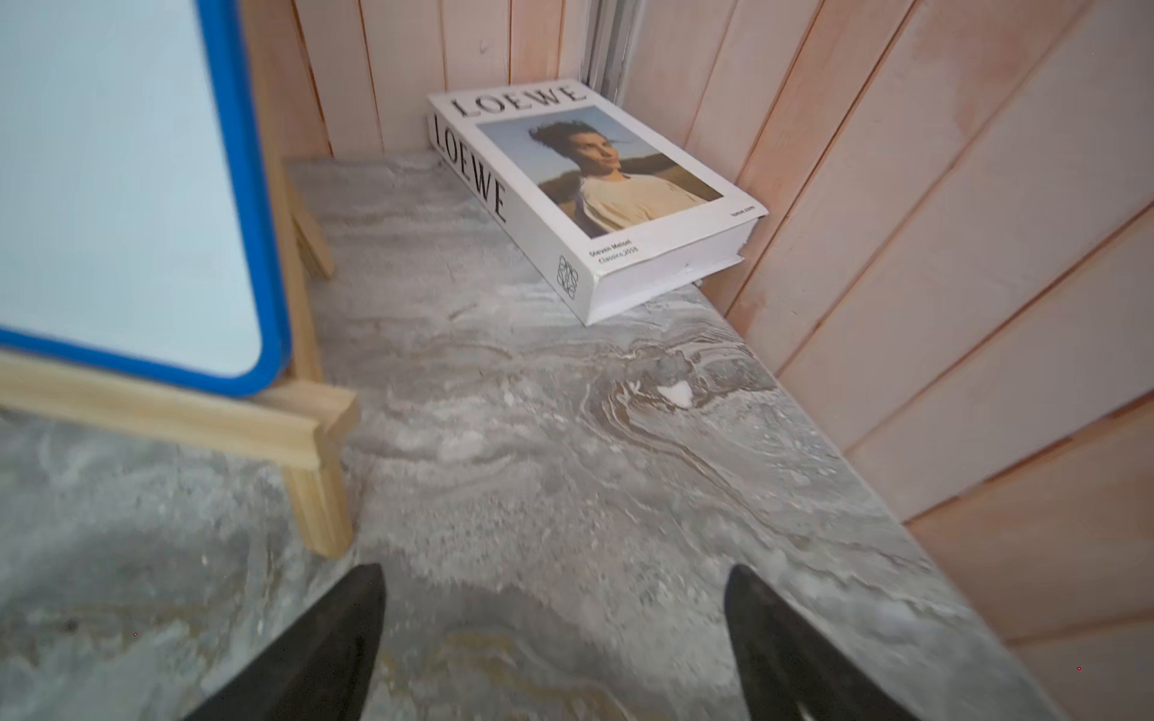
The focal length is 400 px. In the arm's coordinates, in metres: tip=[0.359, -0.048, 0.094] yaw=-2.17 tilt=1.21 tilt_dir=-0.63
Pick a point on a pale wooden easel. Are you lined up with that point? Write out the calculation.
Pale wooden easel: at (286, 426)
Spot straight below the gripper: (535, 653)
Offset right in the picture ≈ -0.074 m
Offset up in the picture ≈ 0.032 m
Picture right, in the arm's axes = (cos(yaw), sin(yaw)) = (cos(-2.17), sin(-2.17)) = (-0.564, -0.826)
Picture up, in the arm's axes = (-sin(yaw), cos(yaw)) = (0.826, -0.564)
Move = offset right × picture right + offset up × picture up = -0.074 × (-0.564, -0.826) + 0.032 × (0.826, -0.564) = (0.068, 0.043) m
Goal = tip + move = (0.359, -0.048) + (0.068, 0.043) = (0.427, -0.005) m
Distance to move = √(0.068² + 0.043²) = 0.080 m
Lined up (within 0.02 m)? 0.080 ≥ 0.02, so no
